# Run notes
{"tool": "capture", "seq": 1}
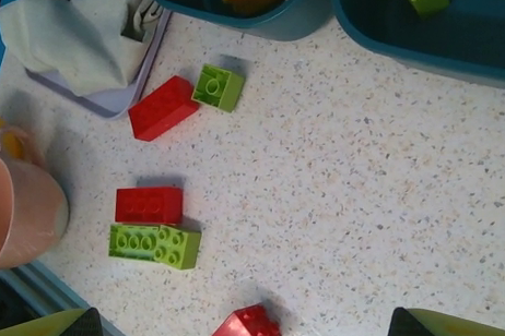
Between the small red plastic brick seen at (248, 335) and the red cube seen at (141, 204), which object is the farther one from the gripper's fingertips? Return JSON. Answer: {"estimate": "red cube"}
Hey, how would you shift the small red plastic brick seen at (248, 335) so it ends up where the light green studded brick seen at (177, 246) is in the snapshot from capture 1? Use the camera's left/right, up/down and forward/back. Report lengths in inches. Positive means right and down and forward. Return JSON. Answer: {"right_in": -2.2, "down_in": -2.1, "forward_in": 2.2}
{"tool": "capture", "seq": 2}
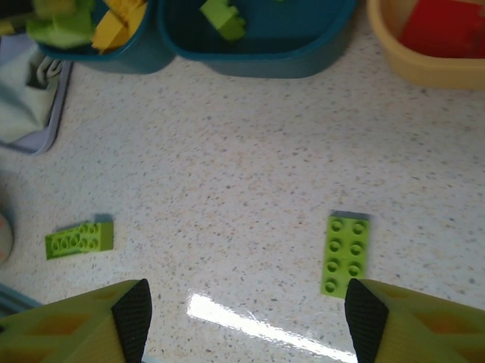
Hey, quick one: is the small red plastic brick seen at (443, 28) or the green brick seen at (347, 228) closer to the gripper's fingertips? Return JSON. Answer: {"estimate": "green brick"}
